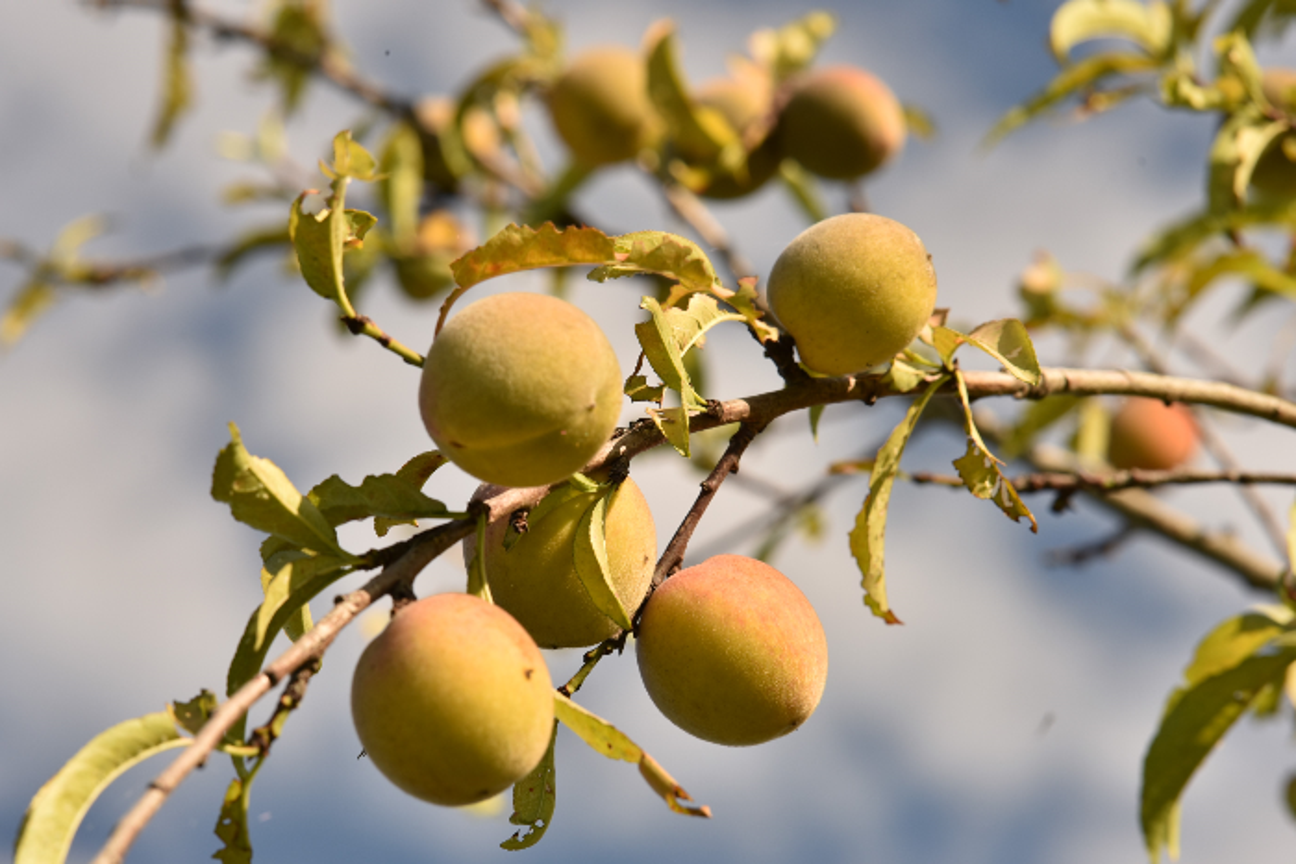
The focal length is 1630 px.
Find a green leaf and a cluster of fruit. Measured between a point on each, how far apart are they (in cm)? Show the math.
Green leaf: pixel (878, 507), depth ≈ 44.8 cm
Cluster of fruit: pixel (547, 432), depth ≈ 38.5 cm
Offset across the image ≈ 8.9 cm
Depth offset = 44.8 − 38.5 = 6.3 cm
Distance = √(offset across the image² + depth offset²) = √(8.9² + 6.3²) = 10.9 cm
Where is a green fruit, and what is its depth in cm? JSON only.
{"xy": [452, 700], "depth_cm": 37.4}
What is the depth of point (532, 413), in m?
0.382
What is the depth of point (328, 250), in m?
0.417
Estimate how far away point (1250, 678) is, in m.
0.577
